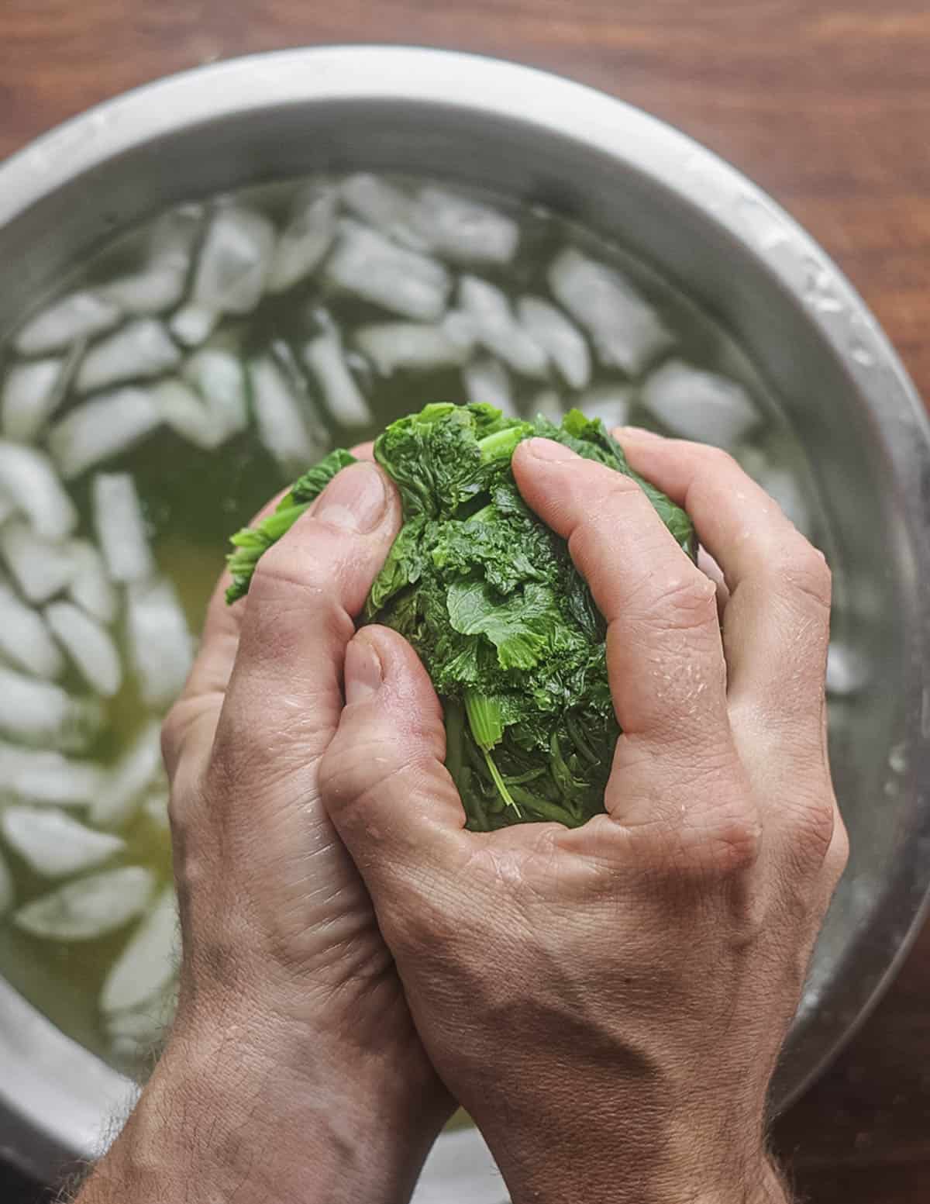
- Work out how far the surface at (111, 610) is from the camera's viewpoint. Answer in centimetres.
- 49.5 centimetres or so.
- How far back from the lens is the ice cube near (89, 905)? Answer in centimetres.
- Approximately 48.5 centimetres.
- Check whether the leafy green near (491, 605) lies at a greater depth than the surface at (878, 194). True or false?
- False
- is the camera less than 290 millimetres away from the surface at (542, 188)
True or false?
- False
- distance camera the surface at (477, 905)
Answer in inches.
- Roughly 13.0 inches from the viewpoint.
